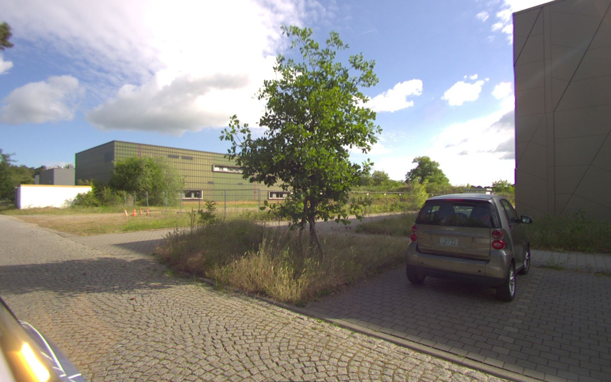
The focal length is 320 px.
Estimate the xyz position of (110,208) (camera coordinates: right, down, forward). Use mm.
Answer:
(-19620, 1899, 32773)

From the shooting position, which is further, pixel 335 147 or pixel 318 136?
pixel 335 147

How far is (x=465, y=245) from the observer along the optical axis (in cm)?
483

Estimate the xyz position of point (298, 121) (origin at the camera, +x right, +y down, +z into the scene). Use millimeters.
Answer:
(-62, -1623, 7706)

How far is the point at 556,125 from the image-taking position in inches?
563

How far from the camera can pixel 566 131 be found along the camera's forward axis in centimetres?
1406

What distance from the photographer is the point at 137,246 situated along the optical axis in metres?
10.1

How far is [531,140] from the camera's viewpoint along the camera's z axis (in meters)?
14.9

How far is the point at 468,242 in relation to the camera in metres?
4.72

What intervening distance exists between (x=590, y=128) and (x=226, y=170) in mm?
60268

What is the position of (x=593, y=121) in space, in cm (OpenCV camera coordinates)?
(1245, -284, 1348)

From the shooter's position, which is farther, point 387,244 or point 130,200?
point 130,200

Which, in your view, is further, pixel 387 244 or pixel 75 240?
pixel 75 240

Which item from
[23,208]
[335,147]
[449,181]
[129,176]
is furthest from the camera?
[449,181]

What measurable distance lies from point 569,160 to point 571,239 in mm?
7589

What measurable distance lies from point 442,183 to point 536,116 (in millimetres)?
67878

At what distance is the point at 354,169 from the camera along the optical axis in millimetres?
7778

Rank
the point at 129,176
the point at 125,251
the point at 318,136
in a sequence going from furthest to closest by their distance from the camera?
the point at 129,176
the point at 125,251
the point at 318,136

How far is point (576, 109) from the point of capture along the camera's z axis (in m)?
13.8

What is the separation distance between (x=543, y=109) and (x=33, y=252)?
2022 cm

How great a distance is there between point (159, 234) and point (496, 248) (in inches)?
475

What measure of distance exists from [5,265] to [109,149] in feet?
171

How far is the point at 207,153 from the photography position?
209ft
